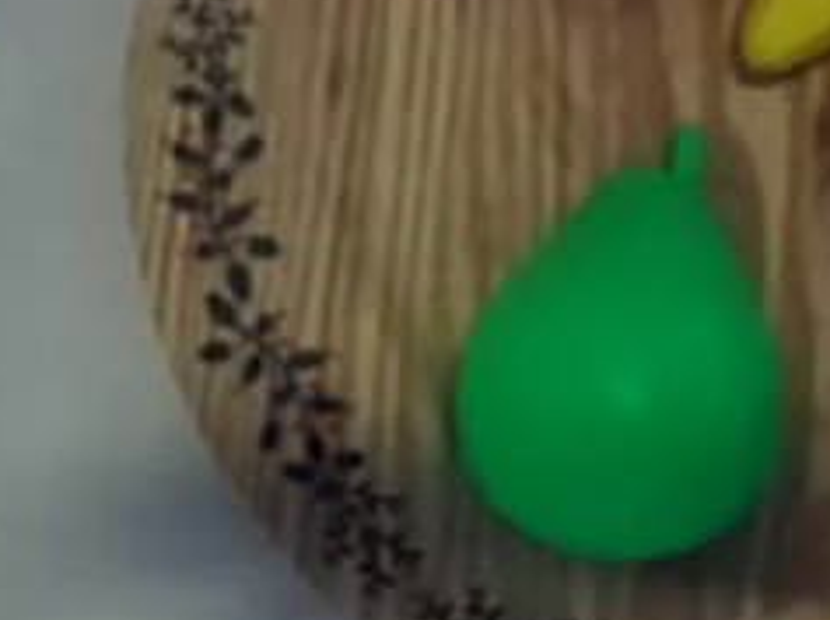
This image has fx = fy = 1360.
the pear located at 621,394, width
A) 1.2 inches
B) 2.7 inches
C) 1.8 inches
B
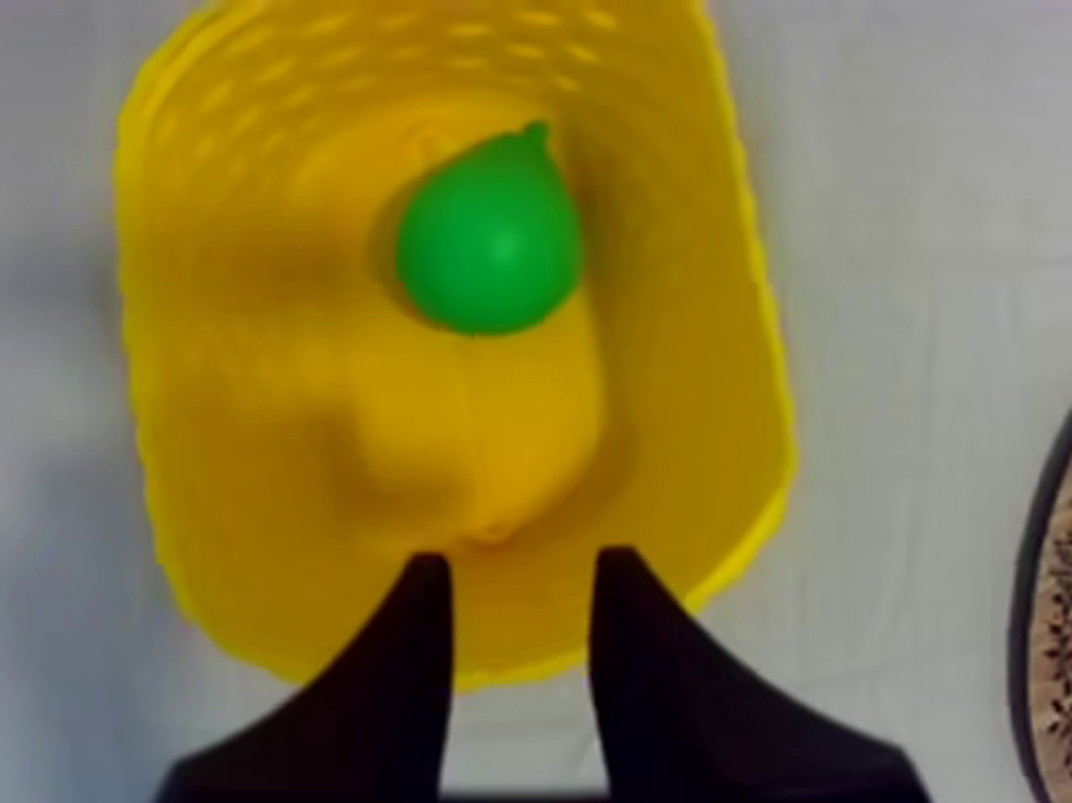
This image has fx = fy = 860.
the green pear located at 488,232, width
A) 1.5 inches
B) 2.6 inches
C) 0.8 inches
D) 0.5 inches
B
